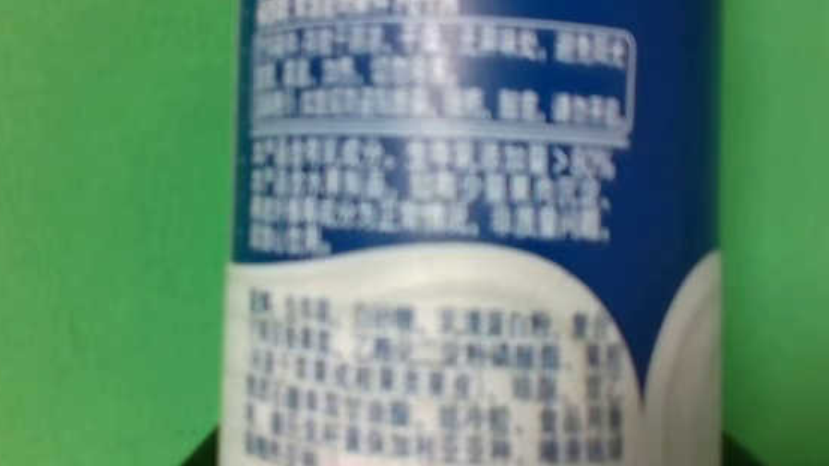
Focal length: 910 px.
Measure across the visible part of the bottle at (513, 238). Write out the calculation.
Actual size ≈ 4.4 cm
Edge pixels: (234, 238), (715, 238)
Size in pixels = 715 − 234 = 481 px
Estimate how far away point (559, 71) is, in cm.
7.4
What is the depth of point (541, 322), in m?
0.073
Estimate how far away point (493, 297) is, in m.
0.073
